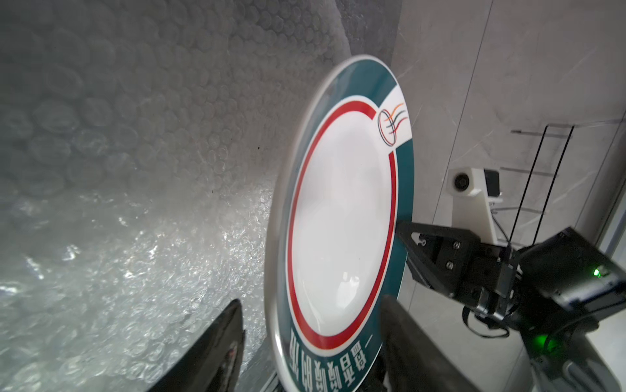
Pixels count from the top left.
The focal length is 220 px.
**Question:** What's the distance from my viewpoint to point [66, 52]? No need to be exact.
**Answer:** 9 cm.

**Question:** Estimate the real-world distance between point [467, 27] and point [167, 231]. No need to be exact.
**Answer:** 68 cm.

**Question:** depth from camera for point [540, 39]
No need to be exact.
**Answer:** 44 cm.

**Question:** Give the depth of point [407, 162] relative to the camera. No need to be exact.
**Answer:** 22 cm.

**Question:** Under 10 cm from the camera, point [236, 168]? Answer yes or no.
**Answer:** No.

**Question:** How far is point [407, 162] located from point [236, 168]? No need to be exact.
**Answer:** 17 cm.

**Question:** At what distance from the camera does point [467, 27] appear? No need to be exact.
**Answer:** 50 cm.

